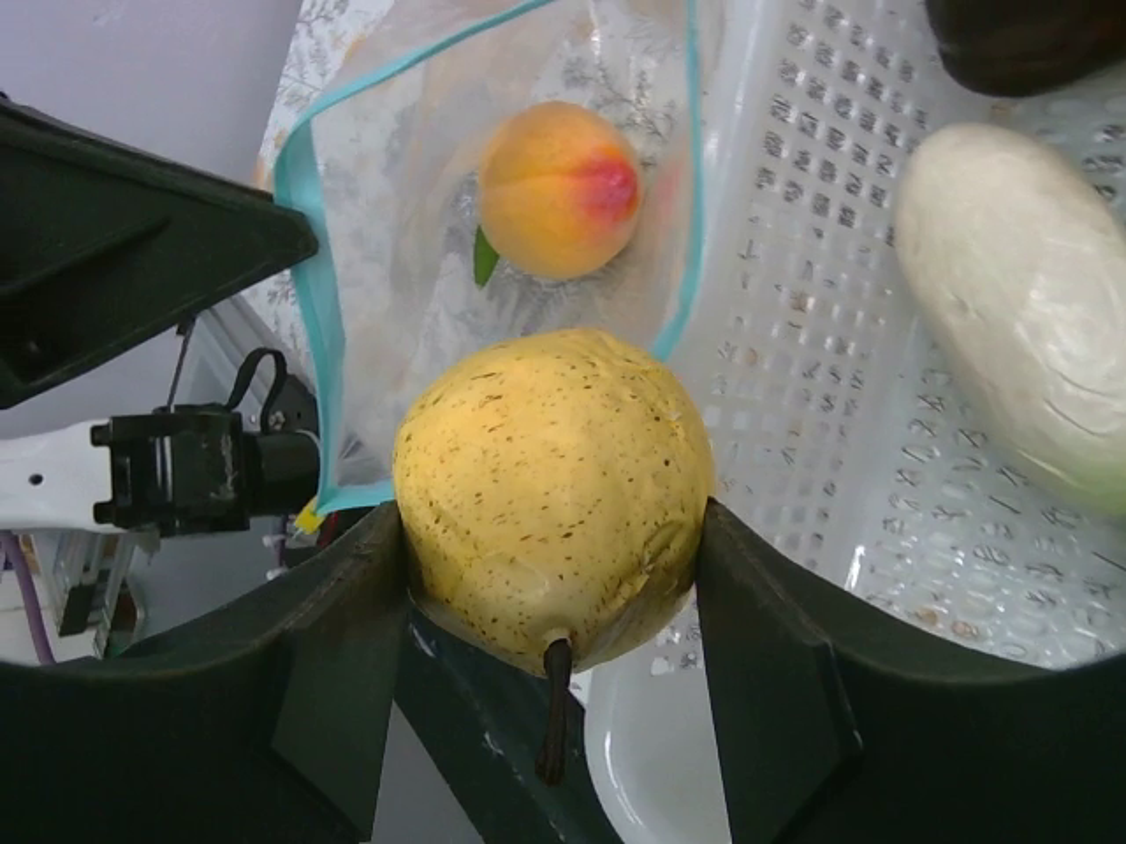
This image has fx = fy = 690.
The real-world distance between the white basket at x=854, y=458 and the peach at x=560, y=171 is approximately 6.5 inches.
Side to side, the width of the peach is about 2.8 inches.
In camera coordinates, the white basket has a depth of 10.1 inches.
